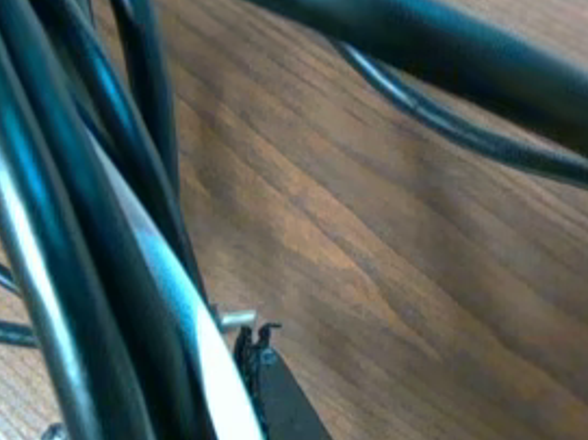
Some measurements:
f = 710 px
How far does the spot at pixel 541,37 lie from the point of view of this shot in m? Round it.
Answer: Approx. 0.34 metres
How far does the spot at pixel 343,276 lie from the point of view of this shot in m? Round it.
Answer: Approx. 0.28 metres
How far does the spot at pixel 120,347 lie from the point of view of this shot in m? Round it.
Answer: Approx. 0.06 metres
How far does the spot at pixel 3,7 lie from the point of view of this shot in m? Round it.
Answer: Approx. 0.06 metres
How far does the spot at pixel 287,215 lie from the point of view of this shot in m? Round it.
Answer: Approx. 0.29 metres
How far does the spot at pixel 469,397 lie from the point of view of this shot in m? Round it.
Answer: Approx. 0.27 metres
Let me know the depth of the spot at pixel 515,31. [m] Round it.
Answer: Approx. 0.34 metres
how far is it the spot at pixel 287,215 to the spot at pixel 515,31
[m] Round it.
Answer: Approx. 0.14 metres
